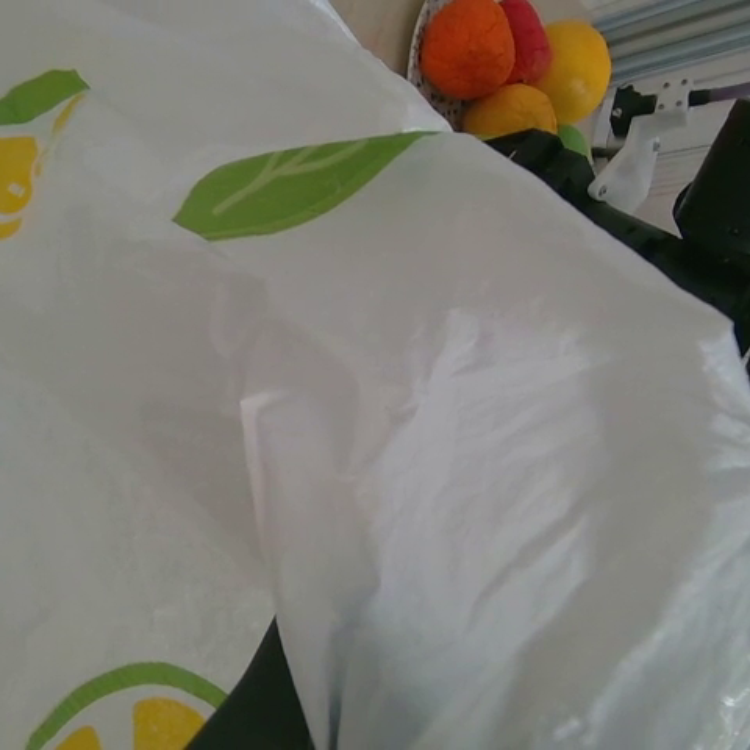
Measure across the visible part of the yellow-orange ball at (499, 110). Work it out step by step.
Physical size: about 6.0 cm
Edge pixels: (467, 113), (552, 106)
Apparent size = sqrt((552 - 467)^2 + (113 - 106)^2) = 85 px
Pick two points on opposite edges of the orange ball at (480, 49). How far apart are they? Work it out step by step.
Physical size: about 6.0 cm
Edge pixels: (422, 49), (513, 49)
Apparent size = 513 - 422 = 91 px
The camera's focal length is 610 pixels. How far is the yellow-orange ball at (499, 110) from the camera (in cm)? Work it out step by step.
Distance = focal length * physical size / apparent size = 610 * 6.0 / 85 = 43.1 cm
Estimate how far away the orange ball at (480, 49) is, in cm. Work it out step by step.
Distance = focal length * physical size / apparent size = 610 * 6.0 / 91 = 40.2 cm
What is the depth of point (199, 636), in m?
0.25
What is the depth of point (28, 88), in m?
0.23
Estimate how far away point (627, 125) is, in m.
0.35
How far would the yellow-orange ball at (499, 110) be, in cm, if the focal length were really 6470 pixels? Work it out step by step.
Distance = focal length * physical size / apparent size = 6470 * 6.0 / 85 = 456.7 cm
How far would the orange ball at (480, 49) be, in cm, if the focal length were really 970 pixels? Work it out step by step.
Distance = focal length * physical size / apparent size = 970 * 6.0 / 91 = 64.0 cm
